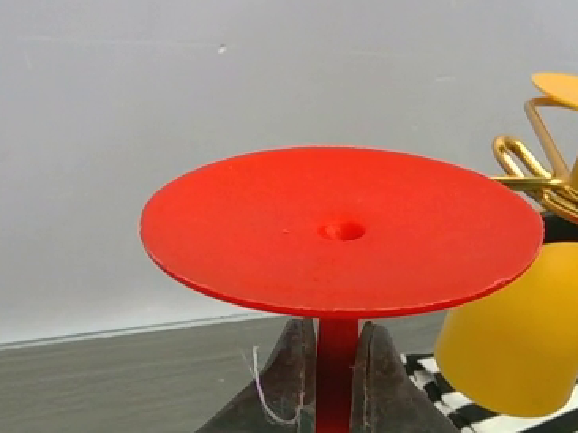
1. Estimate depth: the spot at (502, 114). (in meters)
0.578 meters.
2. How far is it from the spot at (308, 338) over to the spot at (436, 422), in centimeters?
4.8 centimeters.
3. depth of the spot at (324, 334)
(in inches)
5.0 inches.
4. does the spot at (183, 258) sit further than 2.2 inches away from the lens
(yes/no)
Yes.
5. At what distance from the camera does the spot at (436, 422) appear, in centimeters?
8.4 centimeters.
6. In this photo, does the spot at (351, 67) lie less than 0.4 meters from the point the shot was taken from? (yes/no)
No.
